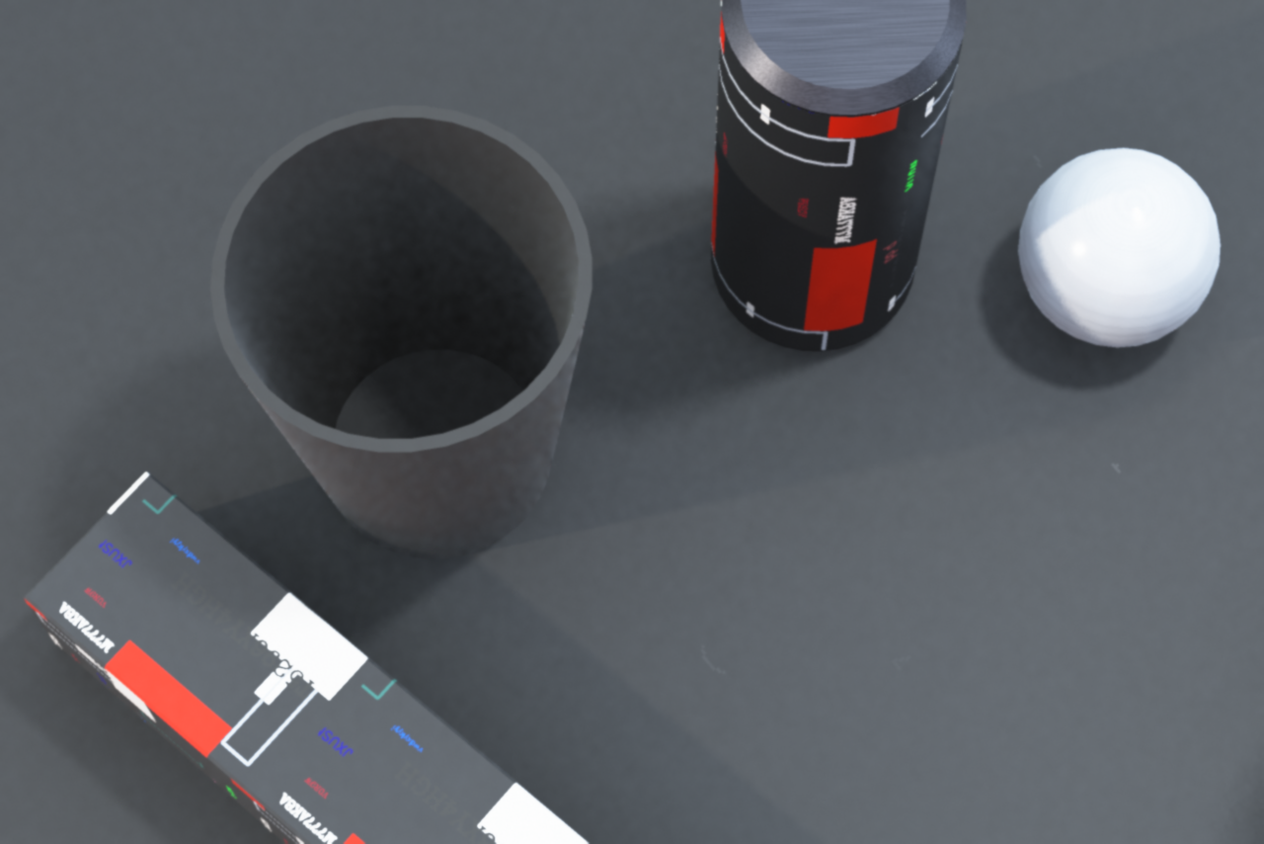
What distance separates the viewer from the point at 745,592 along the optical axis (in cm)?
67.6

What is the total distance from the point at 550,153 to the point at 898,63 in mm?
163

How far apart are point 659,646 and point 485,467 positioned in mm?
87

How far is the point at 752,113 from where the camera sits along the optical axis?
0.596m

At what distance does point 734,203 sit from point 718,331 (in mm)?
65

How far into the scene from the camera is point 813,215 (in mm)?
625

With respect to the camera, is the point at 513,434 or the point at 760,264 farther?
the point at 760,264

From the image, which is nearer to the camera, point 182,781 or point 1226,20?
point 182,781

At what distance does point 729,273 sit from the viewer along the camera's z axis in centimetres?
68.1

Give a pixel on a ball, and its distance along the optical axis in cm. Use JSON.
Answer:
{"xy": [1119, 247], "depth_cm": 65.9}

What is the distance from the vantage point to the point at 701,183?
28.30 inches

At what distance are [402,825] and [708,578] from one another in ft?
0.349

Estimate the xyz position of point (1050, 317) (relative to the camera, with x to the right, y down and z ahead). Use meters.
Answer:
(0.105, -0.026, 0.682)

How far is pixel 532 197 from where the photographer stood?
61.4cm

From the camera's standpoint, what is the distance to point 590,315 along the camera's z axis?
0.705 metres

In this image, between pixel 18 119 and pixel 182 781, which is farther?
pixel 18 119

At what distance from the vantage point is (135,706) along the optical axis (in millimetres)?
651

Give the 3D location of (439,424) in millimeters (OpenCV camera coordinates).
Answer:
(-49, 1, 689)
